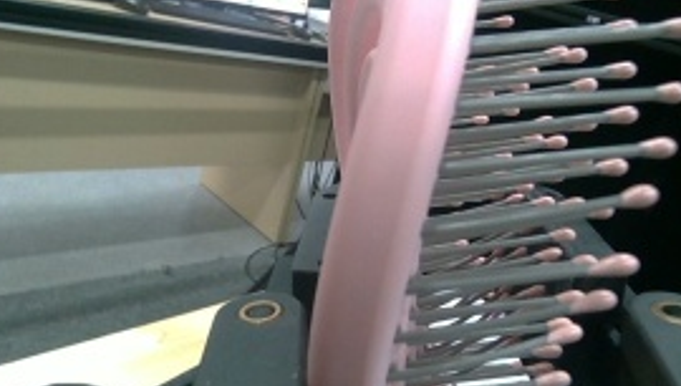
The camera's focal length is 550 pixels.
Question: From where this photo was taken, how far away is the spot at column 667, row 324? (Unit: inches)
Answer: 2.6 inches

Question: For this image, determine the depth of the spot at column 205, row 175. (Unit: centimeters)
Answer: 231.7 centimeters

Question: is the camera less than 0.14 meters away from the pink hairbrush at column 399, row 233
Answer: yes

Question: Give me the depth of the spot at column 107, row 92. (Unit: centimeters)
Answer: 146.7 centimeters

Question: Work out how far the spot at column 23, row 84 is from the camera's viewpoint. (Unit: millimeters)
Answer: 1333 millimeters

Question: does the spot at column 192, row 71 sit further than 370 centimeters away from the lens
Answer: no

